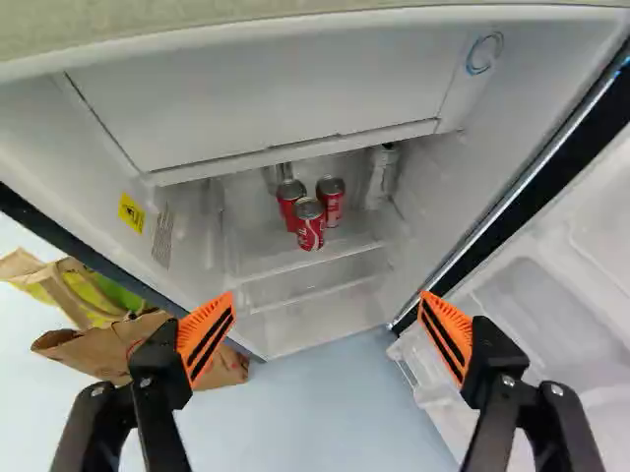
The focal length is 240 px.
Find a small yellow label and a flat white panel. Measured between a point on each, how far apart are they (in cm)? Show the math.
Small yellow label: at (132, 211), depth ≈ 21.8 cm
Flat white panel: at (267, 97), depth ≈ 20.3 cm
Difference across the image ≈ 16.2 cm
Depth difference = 21.8 - 20.3 = 1.5 cm
Straight-line distance = √(difference across the image² + depth difference²) = √(16.2² + 1.5²) = 16.3 cm
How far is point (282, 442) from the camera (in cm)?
60.8
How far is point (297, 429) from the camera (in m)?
0.62
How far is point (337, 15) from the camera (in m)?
0.12
